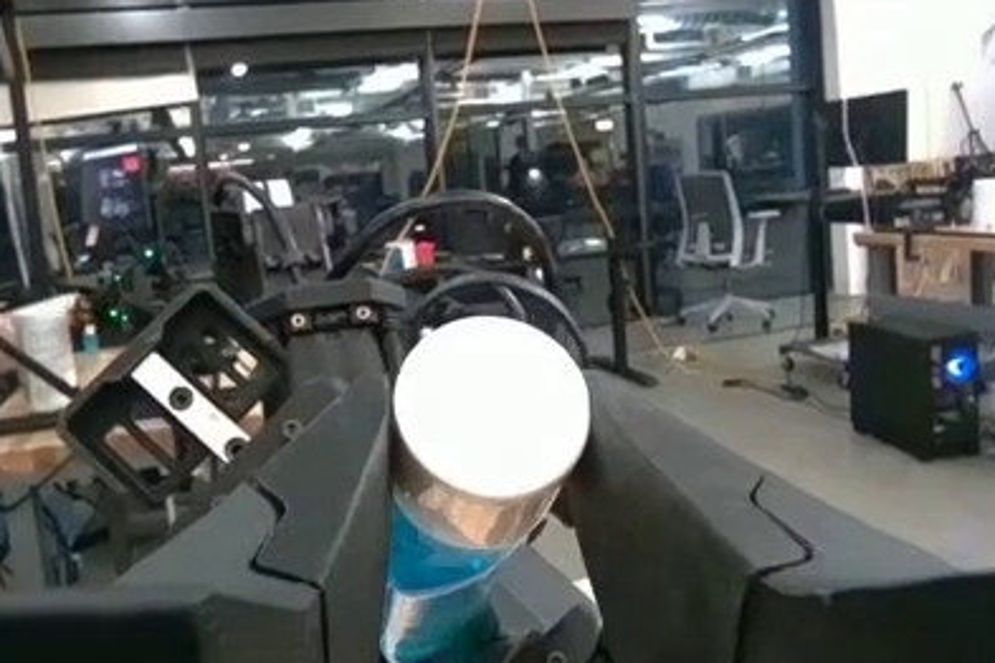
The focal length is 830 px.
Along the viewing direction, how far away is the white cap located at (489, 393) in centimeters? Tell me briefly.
Approximately 9.8cm.
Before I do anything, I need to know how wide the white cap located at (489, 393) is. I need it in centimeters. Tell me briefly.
Close to 2.3cm.
